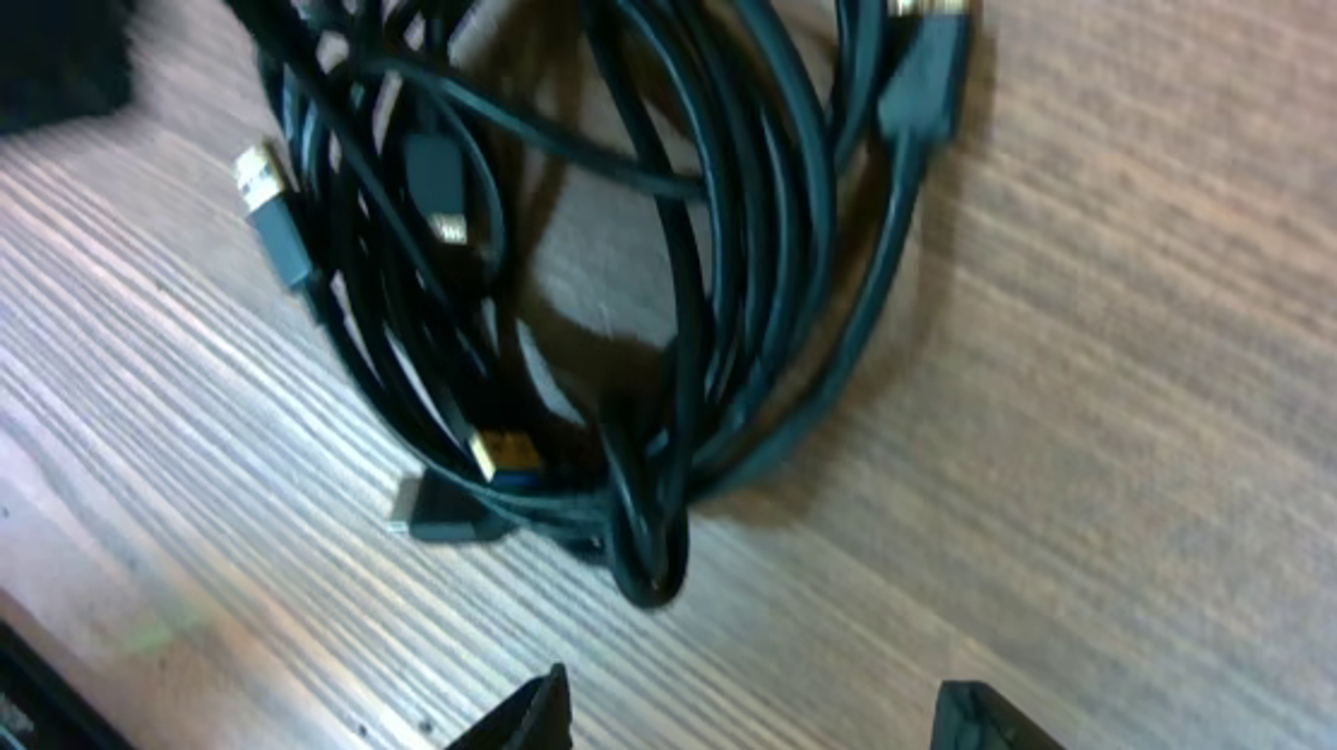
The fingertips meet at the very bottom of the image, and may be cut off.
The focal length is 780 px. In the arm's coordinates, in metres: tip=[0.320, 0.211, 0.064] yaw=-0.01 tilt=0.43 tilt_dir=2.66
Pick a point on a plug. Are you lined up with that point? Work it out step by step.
Plug: pixel (441, 515)
Where the gripper would land: (901, 516)
Offset right in the image ≈ -0.105 m
Offset up in the image ≈ -0.007 m
Image right, in the arm's axes = (cos(yaw), sin(yaw)) = (cos(-0.01), sin(-0.01)) = (1.000, -0.010)
Image up, in the arm's axes = (-sin(yaw), cos(yaw)) = (0.010, 1.000)
Move = offset right · image right + offset up · image up = -0.105 · (1.000, -0.010) + (-0.007) · (0.010, 1.000) = (-0.105, -0.006) m
Goal = tip + move = (0.320, 0.211) + (-0.105, -0.006) = (0.215, 0.205) m
Distance to move = √((-0.105)² + (-0.006)²) = 0.105 m
Lined up (within 0.02 m)? 0.105 ≥ 0.02, so no
